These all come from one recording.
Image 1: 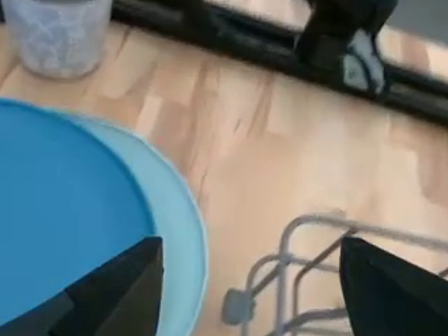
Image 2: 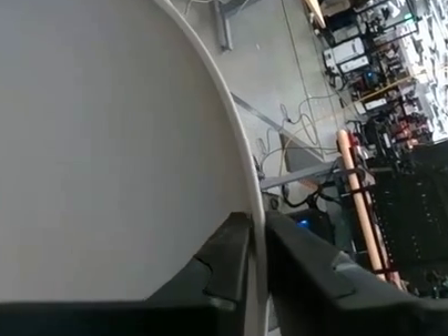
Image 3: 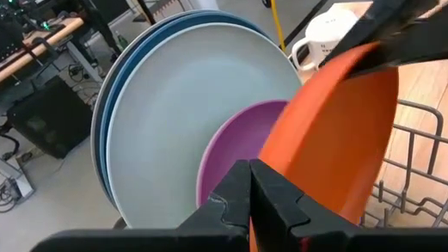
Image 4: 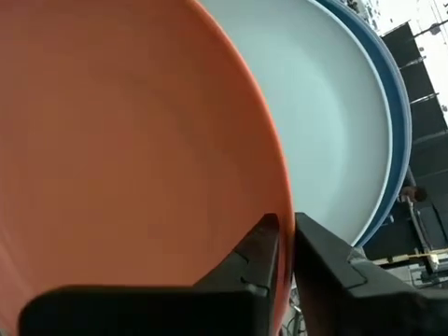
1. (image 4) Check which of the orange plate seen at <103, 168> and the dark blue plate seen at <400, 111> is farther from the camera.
Of the orange plate seen at <103, 168> and the dark blue plate seen at <400, 111>, the more distant from the viewpoint is the dark blue plate.
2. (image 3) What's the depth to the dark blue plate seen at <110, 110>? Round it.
The distance from the camera to the dark blue plate seen at <110, 110> is 27 cm.
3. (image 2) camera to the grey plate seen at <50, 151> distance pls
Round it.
The grey plate seen at <50, 151> sits 15 cm from the camera.
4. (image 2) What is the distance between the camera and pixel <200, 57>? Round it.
Relative to the camera, pixel <200, 57> sits at a depth of 11 cm.
